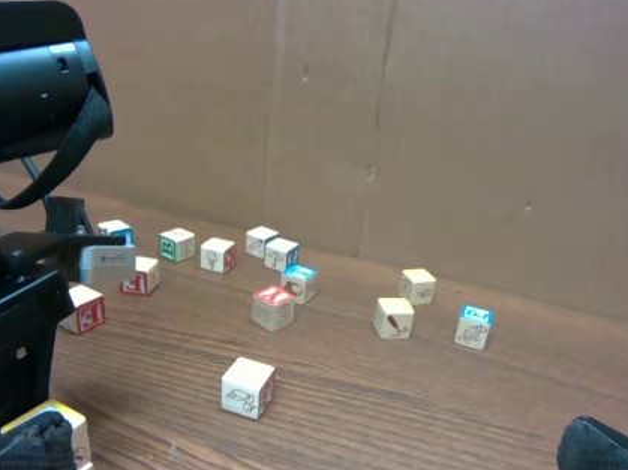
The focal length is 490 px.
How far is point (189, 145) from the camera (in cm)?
70.0
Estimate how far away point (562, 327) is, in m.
0.54
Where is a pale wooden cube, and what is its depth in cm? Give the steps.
Pixel: (251, 376)
Endpoints: (240, 413), (254, 361)
Span in the image = √((254 − 240)² + (413 − 361)²) = 54 px
Physical span ≈ 3.9 cm
Depth = focal length × physical span ÷ span in the image = 490 × 3.9 ÷ 54 = 35.4 cm
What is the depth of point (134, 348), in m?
0.42
